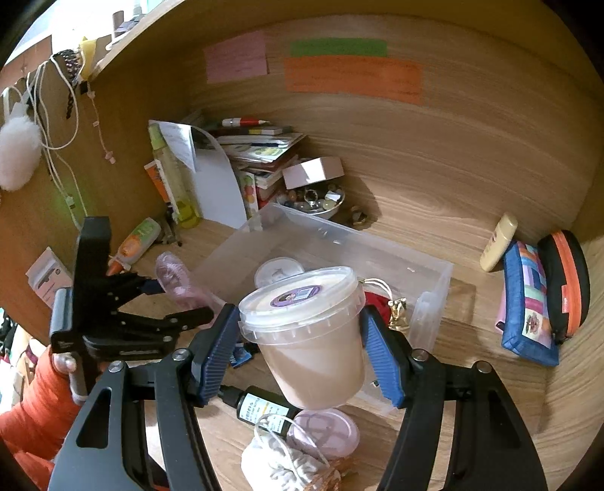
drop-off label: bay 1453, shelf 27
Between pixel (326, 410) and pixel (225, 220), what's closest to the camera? Pixel (326, 410).
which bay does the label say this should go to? it should go to bay 1453.
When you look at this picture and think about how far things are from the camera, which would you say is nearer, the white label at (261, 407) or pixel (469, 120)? The white label at (261, 407).
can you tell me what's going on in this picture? a gripper with blue pads is holding a lidded plastic tub over a cluttered wooden desk nook. there's a clear plastic bin behind it, along with books, bottles, small pouches and other odds and ends. another black gripper and someone's orange sleeve show up on the left.
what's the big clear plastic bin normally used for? storing and organising small items
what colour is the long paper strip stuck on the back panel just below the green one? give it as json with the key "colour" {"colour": "orange"}
